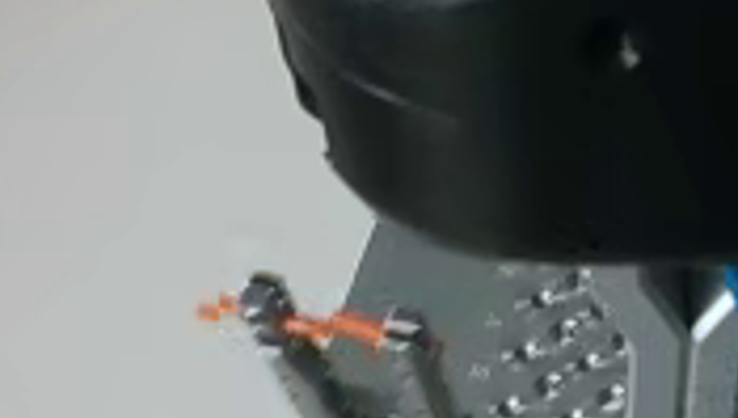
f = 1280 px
Guess how far point [470, 352] is from the lens.
(A) 33.8 inches (B) 15.6 inches
Answer:
B
How far into the scene is point [415, 301], counting from the camera?
(A) 32.5 inches (B) 65.2 inches (C) 16.2 inches
Answer:
C
Could you estimate how far point [567, 365] is from the camera?
(A) 15.1 inches (B) 44.1 inches (C) 25.8 inches (D) 75.2 inches
Answer:
A
